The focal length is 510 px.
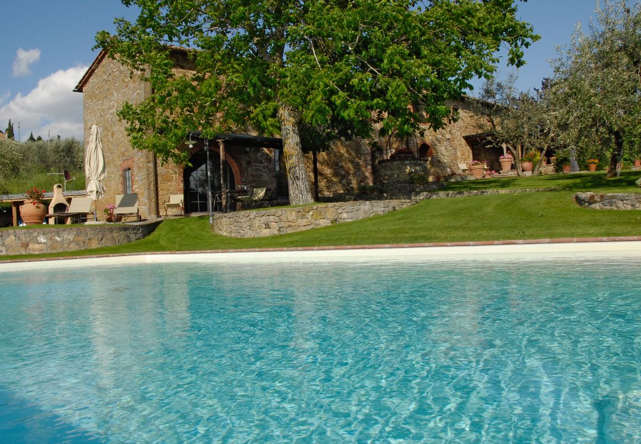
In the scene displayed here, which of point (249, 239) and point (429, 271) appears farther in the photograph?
point (249, 239)

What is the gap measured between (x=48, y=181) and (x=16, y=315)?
33.9 meters

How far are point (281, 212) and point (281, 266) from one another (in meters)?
6.25

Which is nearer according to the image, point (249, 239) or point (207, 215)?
point (249, 239)

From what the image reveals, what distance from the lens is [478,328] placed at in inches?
228

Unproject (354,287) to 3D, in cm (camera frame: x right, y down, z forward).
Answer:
(56, 110, 859)

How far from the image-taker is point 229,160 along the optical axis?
951 inches

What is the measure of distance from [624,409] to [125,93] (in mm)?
23406

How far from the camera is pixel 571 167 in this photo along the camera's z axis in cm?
2849

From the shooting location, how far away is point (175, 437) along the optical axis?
3441 mm

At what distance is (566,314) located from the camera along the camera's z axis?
6.19 m

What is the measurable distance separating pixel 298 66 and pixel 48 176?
30426 mm

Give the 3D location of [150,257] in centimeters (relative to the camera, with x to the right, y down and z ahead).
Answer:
(-492, 104, 1450)

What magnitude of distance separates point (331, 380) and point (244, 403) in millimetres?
824

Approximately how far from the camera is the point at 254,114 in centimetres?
1713

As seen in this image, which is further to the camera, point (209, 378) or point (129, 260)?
point (129, 260)

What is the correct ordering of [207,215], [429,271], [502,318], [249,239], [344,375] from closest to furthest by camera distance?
[344,375] → [502,318] → [429,271] → [249,239] → [207,215]

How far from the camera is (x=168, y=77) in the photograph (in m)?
20.1

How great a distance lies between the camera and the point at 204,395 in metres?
4.18

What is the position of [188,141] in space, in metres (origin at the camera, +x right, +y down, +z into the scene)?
(-4.91, -2.98, 18.59)

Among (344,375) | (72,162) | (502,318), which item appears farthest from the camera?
(72,162)

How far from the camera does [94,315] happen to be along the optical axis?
24.3ft

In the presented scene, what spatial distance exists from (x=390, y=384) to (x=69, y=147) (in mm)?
48254
